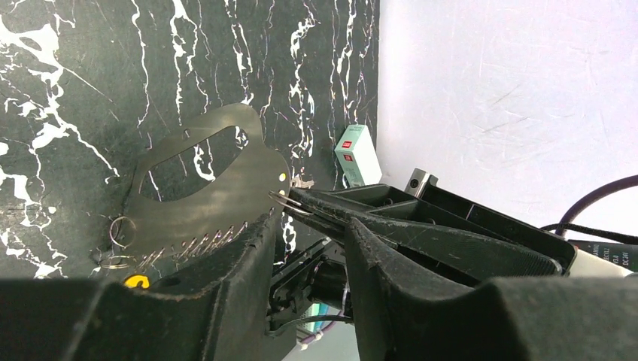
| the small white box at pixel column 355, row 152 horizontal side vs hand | right |
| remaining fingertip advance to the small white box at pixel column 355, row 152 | 10.0 inches |
